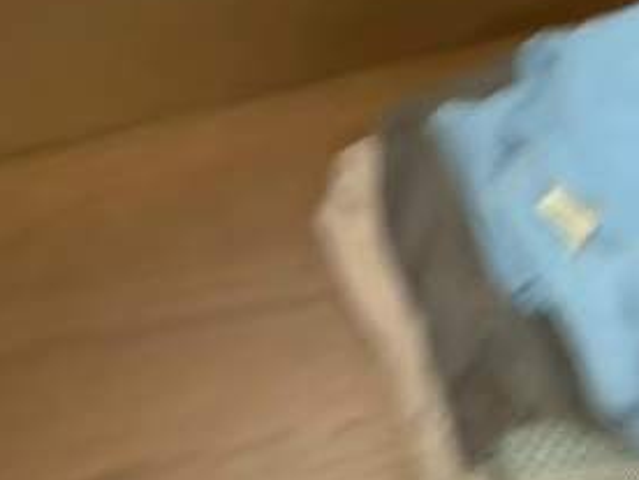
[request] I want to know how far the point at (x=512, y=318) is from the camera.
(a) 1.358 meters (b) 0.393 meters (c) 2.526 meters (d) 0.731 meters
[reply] (b)
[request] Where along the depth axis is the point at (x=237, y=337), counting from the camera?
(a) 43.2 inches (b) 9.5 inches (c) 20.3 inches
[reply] (c)
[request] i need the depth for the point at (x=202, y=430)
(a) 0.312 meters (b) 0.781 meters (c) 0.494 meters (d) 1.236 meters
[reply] (c)
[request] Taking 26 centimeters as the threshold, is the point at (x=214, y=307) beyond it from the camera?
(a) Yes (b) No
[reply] (a)
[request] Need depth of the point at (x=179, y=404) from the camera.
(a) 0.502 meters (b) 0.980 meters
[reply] (a)
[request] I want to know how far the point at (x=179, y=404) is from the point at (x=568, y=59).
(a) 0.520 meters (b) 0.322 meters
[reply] (b)
